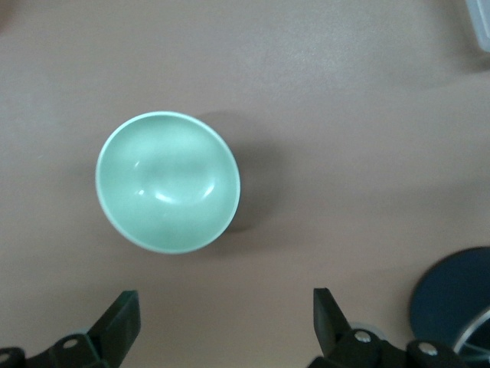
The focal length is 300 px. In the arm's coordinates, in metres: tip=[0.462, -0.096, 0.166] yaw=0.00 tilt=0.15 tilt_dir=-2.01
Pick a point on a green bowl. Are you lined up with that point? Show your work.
Green bowl: at (167, 178)
Where the gripper would land: (245, 200)
Error right in the picture: about -0.086 m
Error up in the picture: about 0.027 m
Picture right, in the arm's axes = (cos(yaw), sin(yaw)) = (cos(0.00), sin(0.00)) = (1.000, 0.000)
Picture up, in the arm's axes = (-sin(yaw), cos(yaw)) = (0.000, 1.000)
Move = error right * picture right + error up * picture up = -0.086 * (1.000, 0.000) + 0.027 * (0.000, 1.000) = (-0.086, 0.027) m
New position = tip + move = (0.462, -0.096) + (-0.086, 0.027) = (0.376, -0.069) m
Distance to move = sqrt((-0.086)^2 + 0.027^2) = 0.090 m
Lined up (within 0.02 m)? 0.090 >= 0.02, so no
